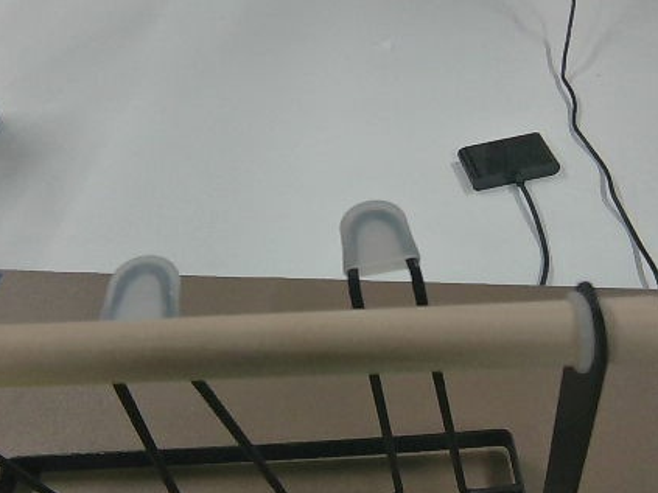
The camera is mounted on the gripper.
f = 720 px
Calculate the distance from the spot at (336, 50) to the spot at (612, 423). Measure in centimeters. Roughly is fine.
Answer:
About 55 cm.
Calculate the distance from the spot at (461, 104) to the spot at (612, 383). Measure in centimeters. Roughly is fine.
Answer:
About 40 cm.
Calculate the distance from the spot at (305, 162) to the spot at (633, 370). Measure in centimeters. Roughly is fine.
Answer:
About 37 cm.
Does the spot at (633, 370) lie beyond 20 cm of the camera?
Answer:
yes
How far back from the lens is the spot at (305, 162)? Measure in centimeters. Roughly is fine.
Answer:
Maybe 64 cm.
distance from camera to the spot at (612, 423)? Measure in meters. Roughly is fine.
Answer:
Roughly 0.32 m from the viewpoint.
